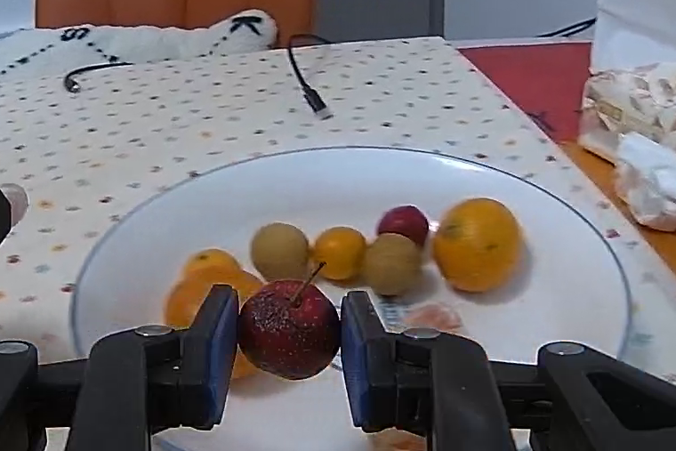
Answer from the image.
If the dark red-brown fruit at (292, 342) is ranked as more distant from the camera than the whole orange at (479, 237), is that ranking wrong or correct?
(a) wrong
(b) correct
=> a
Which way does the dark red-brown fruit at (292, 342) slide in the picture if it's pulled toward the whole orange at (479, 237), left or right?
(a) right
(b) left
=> a
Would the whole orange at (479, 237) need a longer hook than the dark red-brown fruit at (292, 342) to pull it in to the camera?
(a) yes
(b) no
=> a
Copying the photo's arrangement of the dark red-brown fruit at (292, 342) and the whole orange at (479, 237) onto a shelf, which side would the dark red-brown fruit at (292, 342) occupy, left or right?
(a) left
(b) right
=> a
